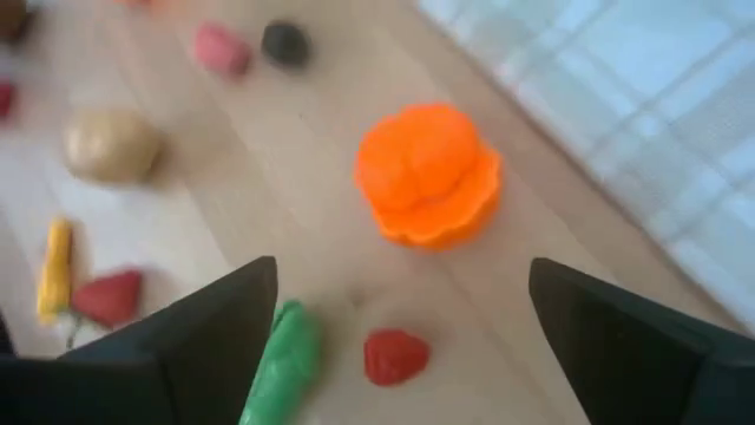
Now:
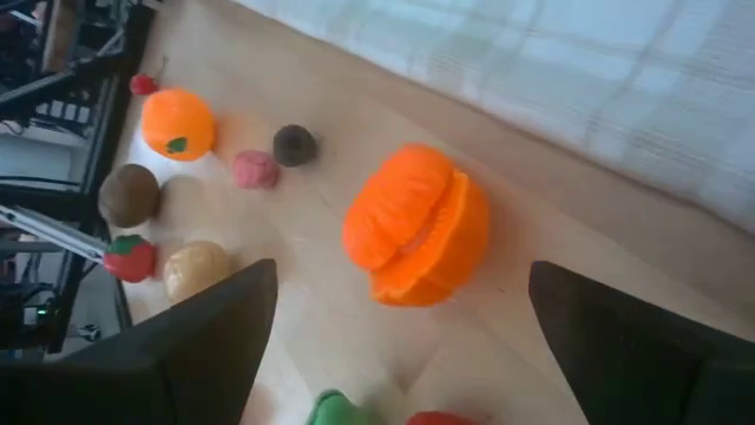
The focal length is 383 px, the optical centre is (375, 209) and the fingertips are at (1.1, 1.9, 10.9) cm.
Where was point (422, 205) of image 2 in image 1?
[455, 168]
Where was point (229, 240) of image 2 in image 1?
[150, 111]
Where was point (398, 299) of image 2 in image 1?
[415, 242]
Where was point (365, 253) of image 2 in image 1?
[388, 193]
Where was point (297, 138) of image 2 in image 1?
[296, 40]
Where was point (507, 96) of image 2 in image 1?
[539, 94]
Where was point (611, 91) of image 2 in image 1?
[614, 122]
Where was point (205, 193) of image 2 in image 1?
[119, 45]
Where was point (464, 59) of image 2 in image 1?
[508, 41]
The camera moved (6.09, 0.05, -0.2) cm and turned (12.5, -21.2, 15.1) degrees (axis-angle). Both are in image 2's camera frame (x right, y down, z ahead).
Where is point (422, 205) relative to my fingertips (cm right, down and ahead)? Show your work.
Match in image 1: (455, 168)
Lens distortion: small
Corrected for the turn = (455, 168) rotated by (-12.5, 21.2, -15.1) degrees = (616, 209)
Shift in x = 616 - 422 = 194 px
Pixels from centre = 616 - 375 = 241 px
Depth = (focal length * move right - pixels from centre * move ahead) / shift = (383 * 6.09 - 241 * (-0.2)) / 194 = (2332.47 - (-48.2)) / 194 = 2380.67 / 194 = 12.3 cm
Right of the camera = (x - centre x) * depth / focal length = (422 - 375) * 12.3 / 383 = 1.5 cm
Down from the camera = (y - centre y) * depth / focal length = (205 - 209) * 12.3 / 383 = -0.1 cm
From the fingertips = (right, down, depth) - fingertips = (1.5, -0.1, 12.3) - (1.1, 1.9, 10.9) = (0.4, -2.0, 1.4) cm
Would closing now pinch that exact spot? no
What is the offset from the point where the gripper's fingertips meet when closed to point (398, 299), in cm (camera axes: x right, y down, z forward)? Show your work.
Match in image 1: (415, 242)
Lens distortion: small
Corrected for the turn = (415, 242) rotated by (-12.5, 21.2, -15.1) degrees = (597, 304)
Shift in x = 597 - 398 = 199 px
Pixels from centre = 597 - 375 = 222 px
Depth = (focal length * move right - pixels from centre * move ahead) / shift = (383 * 6.09 - 222 * (-0.2)) / 199 = (2332.47 - (-44.4)) / 199 = 2376.87 / 199 = 11.9 cm
Right of the camera = (x - centre x) * depth / focal length = (398 - 375) * 11.9 / 383 = 0.7 cm
Down from the camera = (y - centre y) * depth / focal length = (299 - 209) * 11.9 / 383 = 2.8 cm
From the fingertips = (right, down, depth) - fingertips = (0.7, 2.8, 11.9) - (1.1, 1.9, 10.9) = (-0.4, 0.9, 1.0) cm
Would closing now pinch that exact spot? maybe
